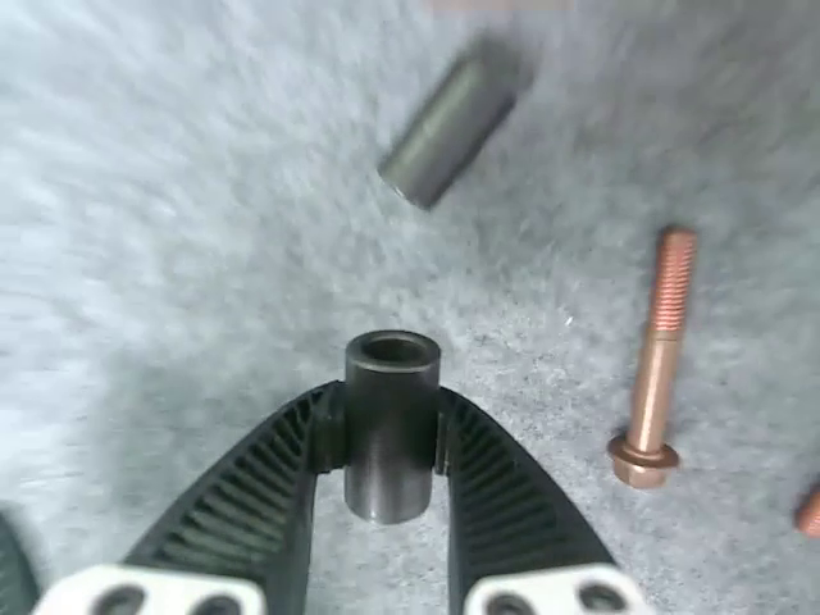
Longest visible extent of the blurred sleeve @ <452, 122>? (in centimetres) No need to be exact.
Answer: 5
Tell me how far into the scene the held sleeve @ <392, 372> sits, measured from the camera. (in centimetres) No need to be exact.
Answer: 11
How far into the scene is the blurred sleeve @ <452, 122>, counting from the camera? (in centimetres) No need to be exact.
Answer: 14
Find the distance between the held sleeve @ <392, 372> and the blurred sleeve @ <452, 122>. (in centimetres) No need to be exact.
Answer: 6
